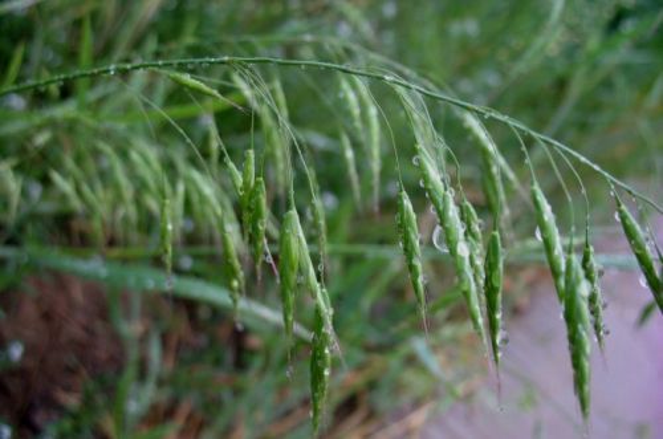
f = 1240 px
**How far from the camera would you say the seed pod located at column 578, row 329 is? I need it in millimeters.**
159mm

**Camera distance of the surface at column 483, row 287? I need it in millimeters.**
169mm

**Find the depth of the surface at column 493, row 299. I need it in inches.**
6in

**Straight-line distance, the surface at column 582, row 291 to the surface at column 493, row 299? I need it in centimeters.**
1cm

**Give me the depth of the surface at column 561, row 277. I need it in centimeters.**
16cm

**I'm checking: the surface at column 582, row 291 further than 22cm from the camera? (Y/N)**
N

